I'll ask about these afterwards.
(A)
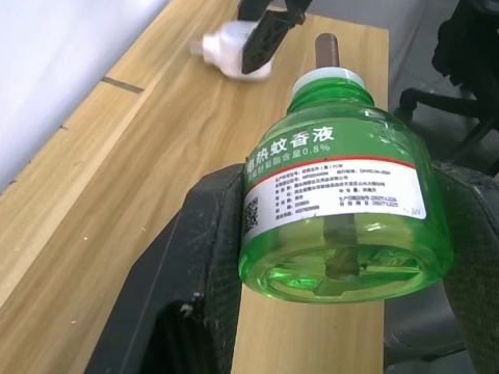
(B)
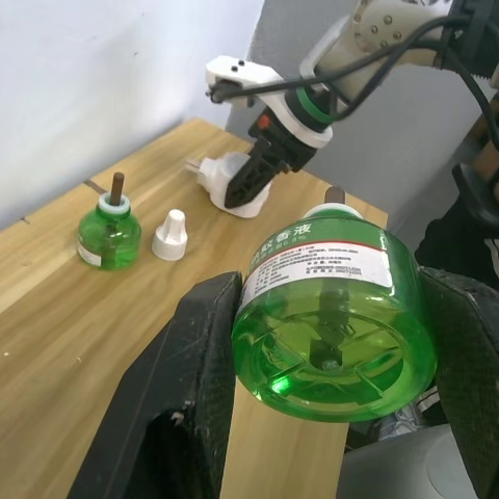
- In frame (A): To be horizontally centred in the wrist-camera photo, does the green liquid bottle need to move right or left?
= left
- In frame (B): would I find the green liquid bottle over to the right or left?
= left
